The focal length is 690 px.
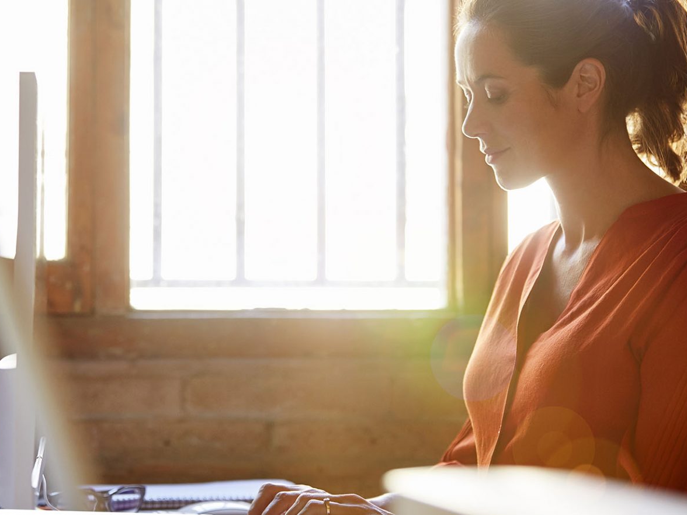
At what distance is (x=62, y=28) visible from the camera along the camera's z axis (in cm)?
172

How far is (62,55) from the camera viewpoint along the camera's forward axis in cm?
172

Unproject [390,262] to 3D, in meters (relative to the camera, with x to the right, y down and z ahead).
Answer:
(0.13, 0.01, 1.92)

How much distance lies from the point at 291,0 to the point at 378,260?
2.52 feet

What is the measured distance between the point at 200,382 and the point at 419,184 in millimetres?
794

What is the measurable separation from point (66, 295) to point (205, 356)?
38 cm

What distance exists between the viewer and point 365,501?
86 centimetres

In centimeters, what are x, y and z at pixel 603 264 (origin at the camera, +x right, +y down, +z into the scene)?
(36, 1, 96)

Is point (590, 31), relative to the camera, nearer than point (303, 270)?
Yes

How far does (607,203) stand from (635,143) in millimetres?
136

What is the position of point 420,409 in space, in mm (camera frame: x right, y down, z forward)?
(195, 385, 1744)

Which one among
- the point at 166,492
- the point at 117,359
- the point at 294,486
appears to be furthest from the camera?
the point at 117,359

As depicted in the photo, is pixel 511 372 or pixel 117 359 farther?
pixel 117 359

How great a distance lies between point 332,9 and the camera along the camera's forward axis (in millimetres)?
1925

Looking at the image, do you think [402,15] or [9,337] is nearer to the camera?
[9,337]

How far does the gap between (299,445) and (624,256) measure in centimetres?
104

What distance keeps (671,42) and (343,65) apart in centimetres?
105

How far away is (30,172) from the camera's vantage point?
704 mm

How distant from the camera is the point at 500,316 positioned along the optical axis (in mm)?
1151

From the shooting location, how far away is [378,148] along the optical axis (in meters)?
1.92

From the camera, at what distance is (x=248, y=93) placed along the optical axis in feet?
6.22

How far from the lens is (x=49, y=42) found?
1729mm

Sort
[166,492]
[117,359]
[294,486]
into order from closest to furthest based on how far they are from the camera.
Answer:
[294,486] → [166,492] → [117,359]
